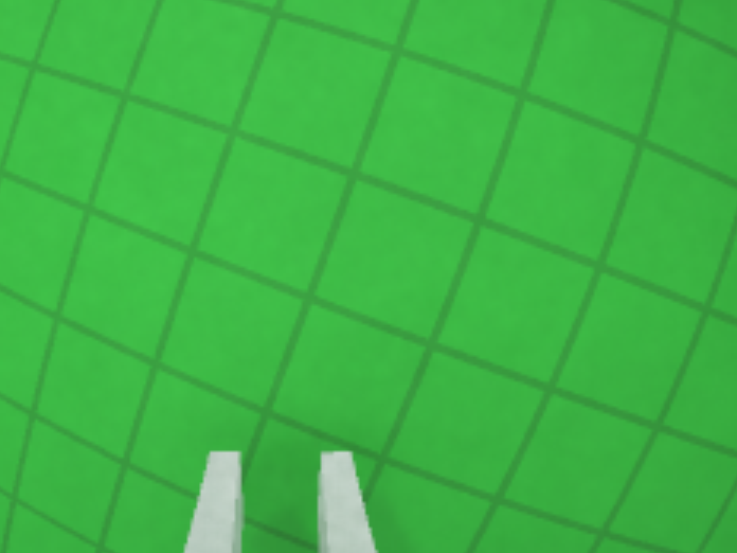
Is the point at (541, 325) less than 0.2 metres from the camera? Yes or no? Yes
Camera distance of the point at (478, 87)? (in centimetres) 9.8 centimetres
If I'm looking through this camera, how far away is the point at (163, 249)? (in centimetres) 10.5 centimetres
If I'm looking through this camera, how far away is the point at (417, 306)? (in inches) 4.1 inches
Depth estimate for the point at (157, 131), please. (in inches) 4.1 inches
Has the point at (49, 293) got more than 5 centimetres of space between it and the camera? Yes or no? Yes
